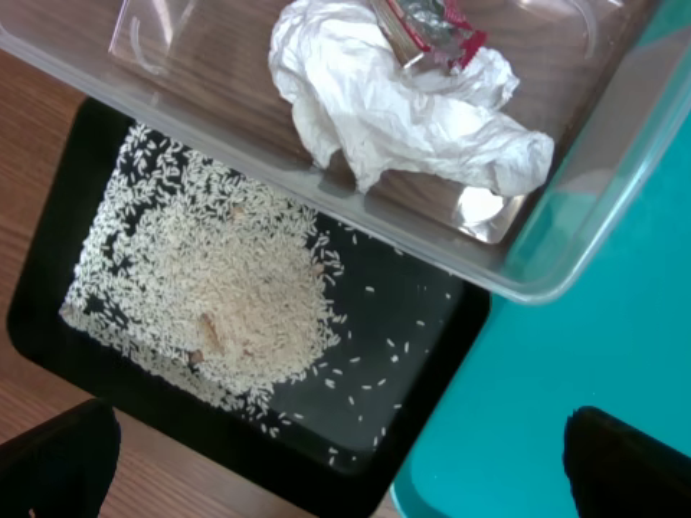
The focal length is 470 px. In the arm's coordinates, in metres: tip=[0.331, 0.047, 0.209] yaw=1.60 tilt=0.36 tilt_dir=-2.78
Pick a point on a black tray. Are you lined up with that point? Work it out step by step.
Black tray: at (337, 489)
Going straight down, the gripper lands at: (383, 273)
Offset right in the image ≈ -0.028 m
Offset up in the image ≈ -0.150 m
Image right, in the arm's axes = (cos(yaw), sin(yaw)) = (cos(1.60), sin(1.60)) = (-0.029, 1.000)
Image up, in the arm's axes = (-sin(yaw), cos(yaw)) = (-1.000, -0.029)
Move = offset right × image right + offset up × image up = -0.028 × (-0.029, 1.000) + (-0.150) × (-1.000, -0.029) = (0.151, -0.024) m
Goal = tip + move = (0.331, 0.047) + (0.151, -0.024) = (0.482, 0.023) m
Distance to move = √(0.151² + (-0.024)²) = 0.153 m
Lined up (within 0.02 m)? 0.153 ≥ 0.02, so no
